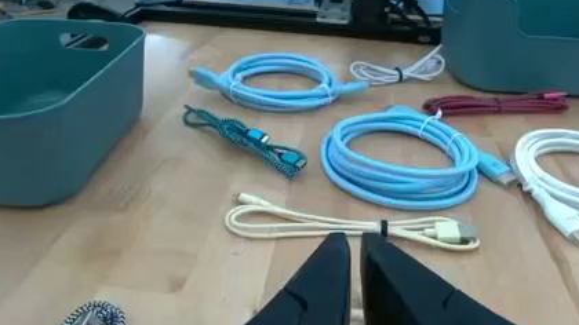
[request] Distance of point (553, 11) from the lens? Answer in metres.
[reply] 0.620
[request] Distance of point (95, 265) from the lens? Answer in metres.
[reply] 0.273
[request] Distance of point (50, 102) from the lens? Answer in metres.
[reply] 0.447
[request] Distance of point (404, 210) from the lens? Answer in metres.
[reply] 0.322
